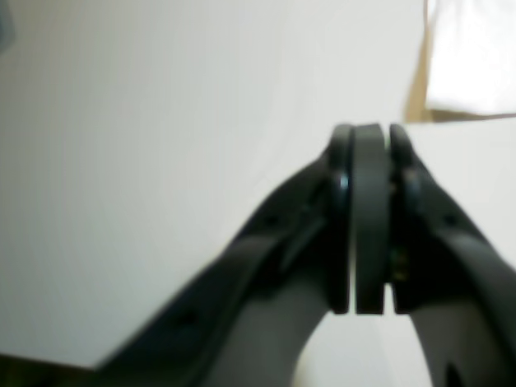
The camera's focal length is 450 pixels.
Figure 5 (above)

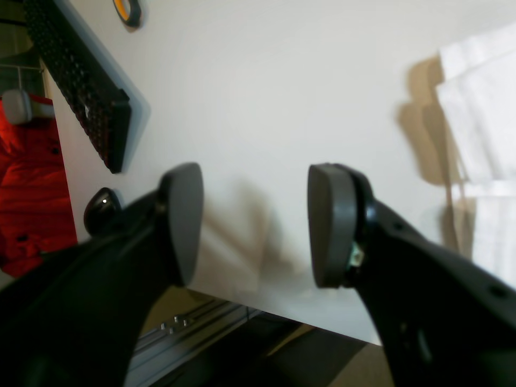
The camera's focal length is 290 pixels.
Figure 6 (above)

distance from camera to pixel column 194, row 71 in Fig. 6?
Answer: ~31.2cm
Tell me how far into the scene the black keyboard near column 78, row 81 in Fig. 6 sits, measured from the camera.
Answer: ~43.0cm
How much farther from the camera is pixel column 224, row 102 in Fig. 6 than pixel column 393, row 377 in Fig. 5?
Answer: 13.1cm
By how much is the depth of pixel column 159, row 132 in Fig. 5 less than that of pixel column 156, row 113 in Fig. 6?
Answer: 8.8cm
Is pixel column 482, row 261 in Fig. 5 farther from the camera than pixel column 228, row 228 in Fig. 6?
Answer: no
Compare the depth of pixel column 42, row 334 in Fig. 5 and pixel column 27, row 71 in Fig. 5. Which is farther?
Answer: pixel column 27, row 71 in Fig. 5
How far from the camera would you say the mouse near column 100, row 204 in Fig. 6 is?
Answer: ~47.8cm
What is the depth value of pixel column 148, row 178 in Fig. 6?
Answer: ~40.4cm
